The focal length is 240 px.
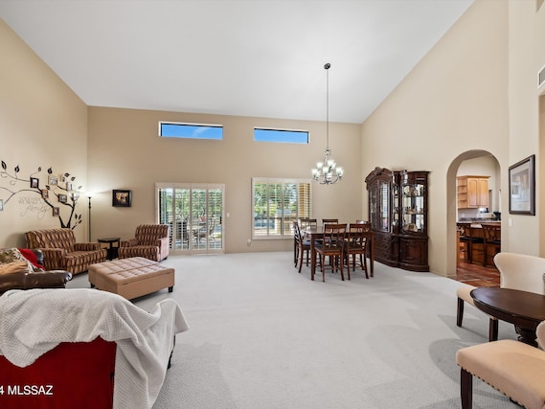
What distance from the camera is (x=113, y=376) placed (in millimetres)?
1398

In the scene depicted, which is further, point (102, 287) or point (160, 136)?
point (160, 136)

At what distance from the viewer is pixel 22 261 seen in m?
3.37

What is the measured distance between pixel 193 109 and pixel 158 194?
8.88ft

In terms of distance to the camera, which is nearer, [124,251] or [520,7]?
[520,7]

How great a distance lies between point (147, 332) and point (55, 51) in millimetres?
6355

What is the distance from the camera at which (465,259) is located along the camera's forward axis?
6.35 meters

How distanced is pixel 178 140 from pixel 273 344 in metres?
6.42

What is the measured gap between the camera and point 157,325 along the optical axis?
5.32 ft

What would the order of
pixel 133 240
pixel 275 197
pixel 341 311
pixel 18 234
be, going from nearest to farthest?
pixel 341 311 → pixel 18 234 → pixel 133 240 → pixel 275 197

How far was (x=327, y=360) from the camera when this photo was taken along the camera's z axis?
2.21 meters

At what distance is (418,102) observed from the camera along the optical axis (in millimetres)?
5675

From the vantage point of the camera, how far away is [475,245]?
19.7 ft

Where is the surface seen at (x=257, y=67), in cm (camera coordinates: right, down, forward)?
(-36, -319, 559)

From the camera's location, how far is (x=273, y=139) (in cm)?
768

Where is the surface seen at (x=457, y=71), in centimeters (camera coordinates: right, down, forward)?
(361, -260, 463)

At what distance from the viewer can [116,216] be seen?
6.91m

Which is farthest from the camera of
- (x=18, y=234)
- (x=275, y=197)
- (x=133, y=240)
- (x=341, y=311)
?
(x=275, y=197)

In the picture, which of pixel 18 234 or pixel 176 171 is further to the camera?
pixel 176 171

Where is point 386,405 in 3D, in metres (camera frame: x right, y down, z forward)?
(0.82, 1.45, 1.72)

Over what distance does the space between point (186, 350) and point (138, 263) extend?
233 centimetres

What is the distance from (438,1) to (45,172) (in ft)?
27.8

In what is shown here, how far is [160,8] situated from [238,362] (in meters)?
5.47
